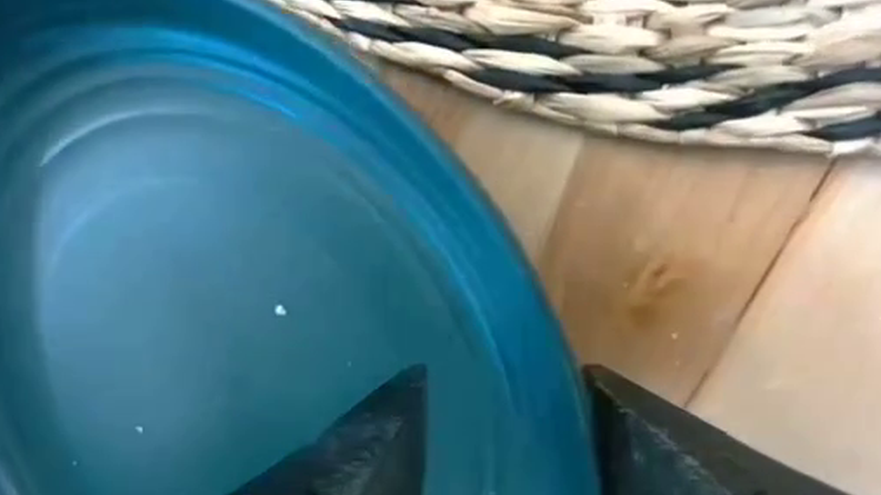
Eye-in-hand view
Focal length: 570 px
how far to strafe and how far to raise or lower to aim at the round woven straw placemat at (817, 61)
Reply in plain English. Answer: In the wrist camera view, aligning the jaws with the round woven straw placemat takes a move of 4.7 cm right and 5.9 cm up.
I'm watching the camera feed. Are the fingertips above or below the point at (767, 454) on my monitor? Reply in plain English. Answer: In the image, the fingertips are above the point at (767, 454).
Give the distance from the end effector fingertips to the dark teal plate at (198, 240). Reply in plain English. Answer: The dark teal plate is located 7.3 cm from the end effector's fingertips.
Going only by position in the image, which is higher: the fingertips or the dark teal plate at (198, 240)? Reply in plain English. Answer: The dark teal plate at (198, 240) is higher in the image.
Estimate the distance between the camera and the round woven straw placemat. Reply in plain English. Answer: From the lens, the round woven straw placemat is about 8.7 cm away.
